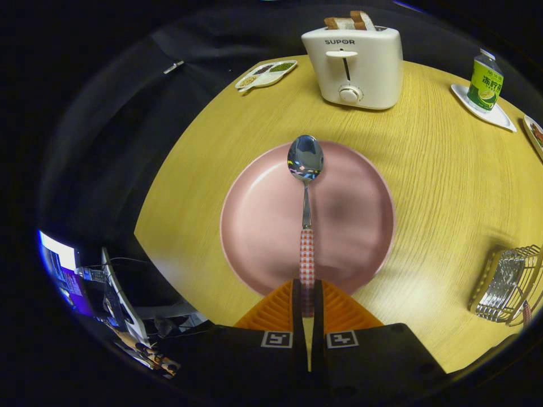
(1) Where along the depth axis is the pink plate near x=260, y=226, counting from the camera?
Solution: 236 mm
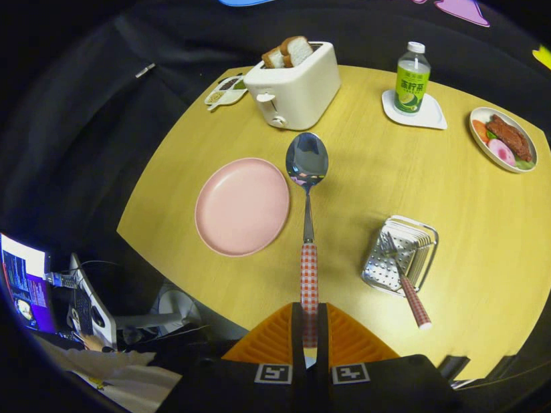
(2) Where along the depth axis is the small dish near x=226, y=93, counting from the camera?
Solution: 617 mm
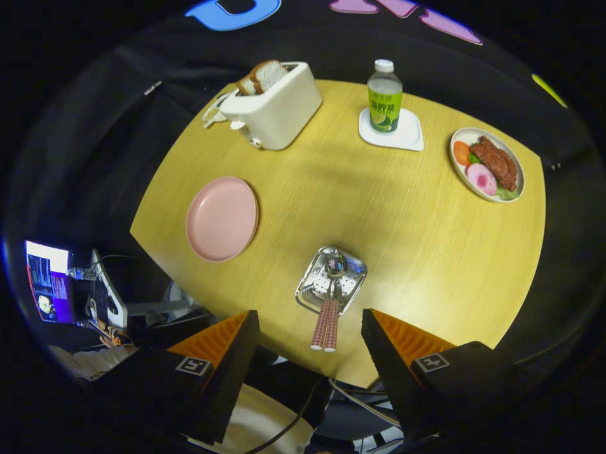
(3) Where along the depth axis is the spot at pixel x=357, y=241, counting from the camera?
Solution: 364 mm
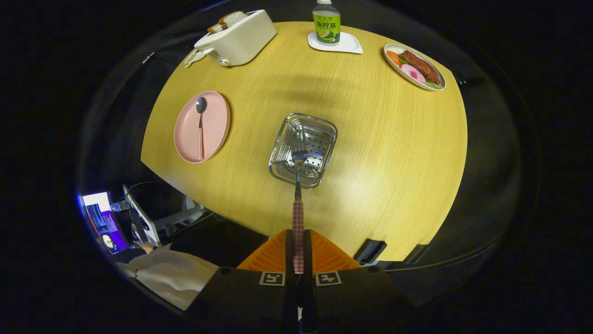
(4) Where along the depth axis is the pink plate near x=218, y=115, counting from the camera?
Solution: 314 mm
